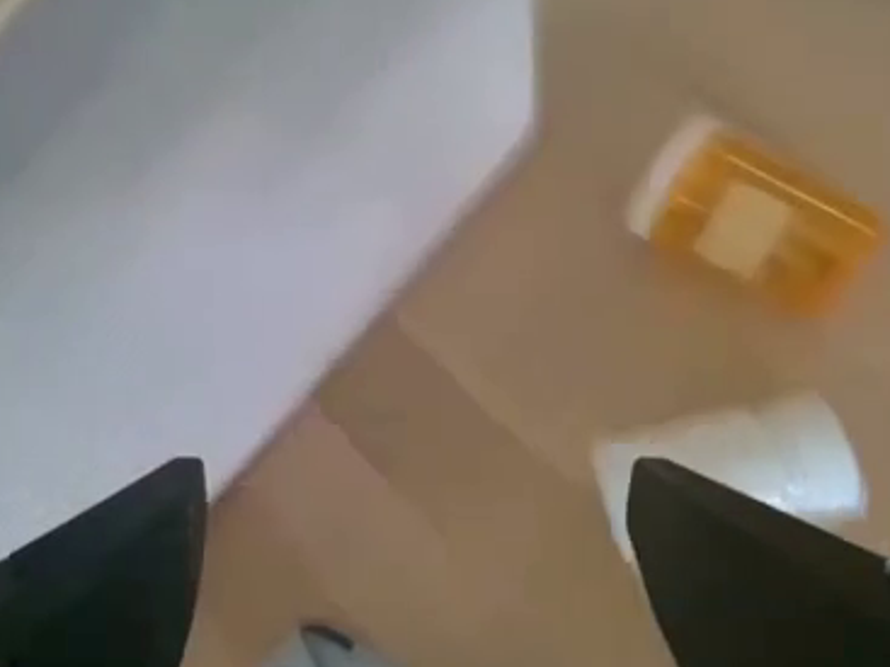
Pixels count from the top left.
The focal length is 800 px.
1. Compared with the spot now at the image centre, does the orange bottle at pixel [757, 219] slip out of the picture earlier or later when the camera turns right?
later
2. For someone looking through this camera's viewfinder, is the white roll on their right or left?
right
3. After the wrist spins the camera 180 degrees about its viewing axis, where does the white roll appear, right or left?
left
